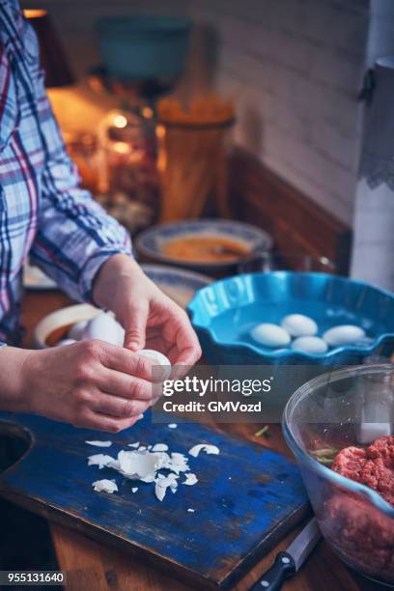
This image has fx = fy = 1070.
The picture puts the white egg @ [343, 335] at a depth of 1.4 metres.
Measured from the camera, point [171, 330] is 1.3 metres away.
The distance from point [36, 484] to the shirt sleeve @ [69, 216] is 0.4 metres.
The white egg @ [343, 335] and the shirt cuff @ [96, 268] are 0.3 metres apart.
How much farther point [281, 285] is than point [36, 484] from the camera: 0.3 metres.
